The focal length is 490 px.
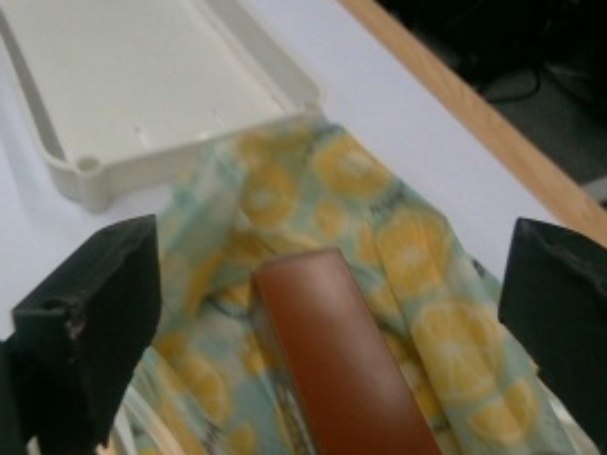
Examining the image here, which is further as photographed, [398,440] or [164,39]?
[164,39]

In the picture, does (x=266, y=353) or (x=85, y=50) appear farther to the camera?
(x=85, y=50)

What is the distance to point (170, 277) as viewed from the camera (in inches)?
8.55

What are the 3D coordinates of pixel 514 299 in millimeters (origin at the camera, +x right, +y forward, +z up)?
(40, 95, -14)

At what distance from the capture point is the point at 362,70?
1.544 feet

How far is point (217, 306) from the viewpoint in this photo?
28.4 cm

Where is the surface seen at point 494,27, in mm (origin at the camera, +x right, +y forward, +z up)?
(602, 1552, 633)

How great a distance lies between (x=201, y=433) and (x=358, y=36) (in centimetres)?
44.1

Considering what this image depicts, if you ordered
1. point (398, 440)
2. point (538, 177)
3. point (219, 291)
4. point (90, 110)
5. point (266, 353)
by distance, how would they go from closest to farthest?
point (398, 440) < point (266, 353) < point (219, 291) < point (90, 110) < point (538, 177)

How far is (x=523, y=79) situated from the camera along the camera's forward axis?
178.0cm

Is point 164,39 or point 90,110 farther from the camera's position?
point 164,39

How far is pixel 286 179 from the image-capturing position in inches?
11.77

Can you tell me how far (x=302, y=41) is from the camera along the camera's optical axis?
1.573 ft

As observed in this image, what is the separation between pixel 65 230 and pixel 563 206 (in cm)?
40.8

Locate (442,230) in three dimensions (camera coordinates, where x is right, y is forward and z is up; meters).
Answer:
(0.072, 0.255, -0.002)

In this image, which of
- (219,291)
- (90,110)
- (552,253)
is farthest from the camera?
(90,110)

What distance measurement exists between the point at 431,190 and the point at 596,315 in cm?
32.4

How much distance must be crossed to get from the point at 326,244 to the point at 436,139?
195 mm

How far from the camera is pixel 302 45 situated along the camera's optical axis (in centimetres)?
47.4

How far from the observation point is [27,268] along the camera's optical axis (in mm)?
272

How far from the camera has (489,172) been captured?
41.7 cm

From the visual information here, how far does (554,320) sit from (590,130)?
73.15 inches

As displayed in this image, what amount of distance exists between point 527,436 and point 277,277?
0.126 metres
